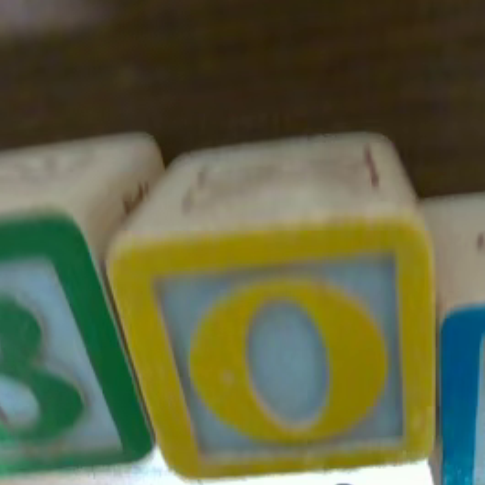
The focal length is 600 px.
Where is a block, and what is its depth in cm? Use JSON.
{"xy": [273, 255], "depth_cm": 5.3}
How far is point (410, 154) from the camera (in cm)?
7.9
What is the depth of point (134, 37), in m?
0.073
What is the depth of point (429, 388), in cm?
6.0
